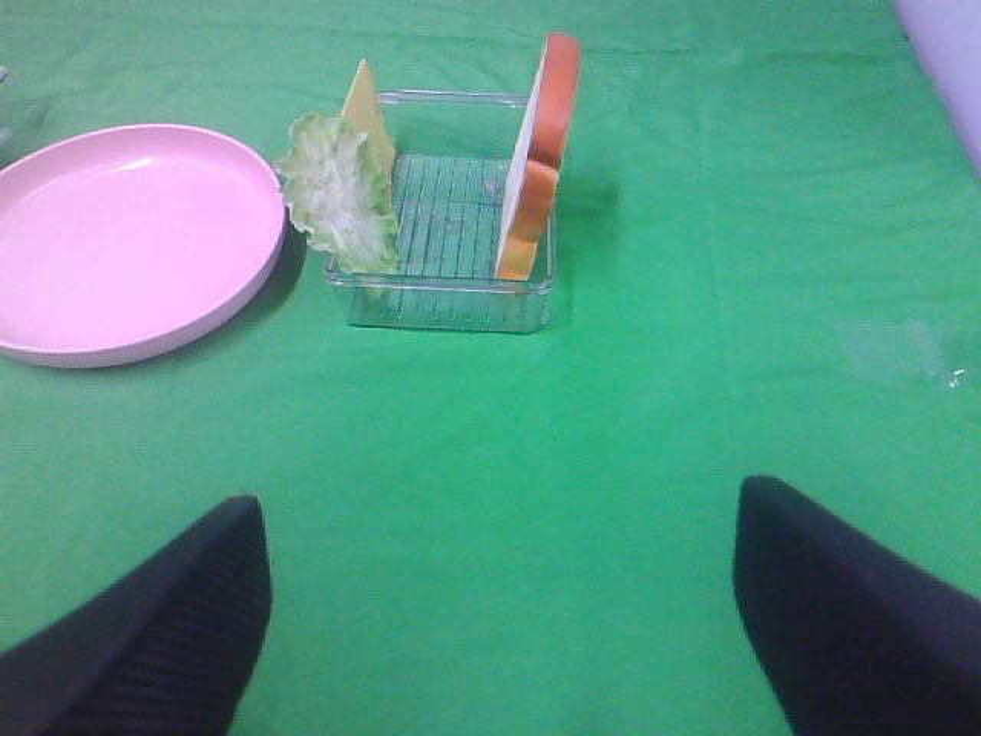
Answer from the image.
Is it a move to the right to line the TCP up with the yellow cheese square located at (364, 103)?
Nope.
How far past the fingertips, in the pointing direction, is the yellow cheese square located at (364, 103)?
Something like 43.5 cm.
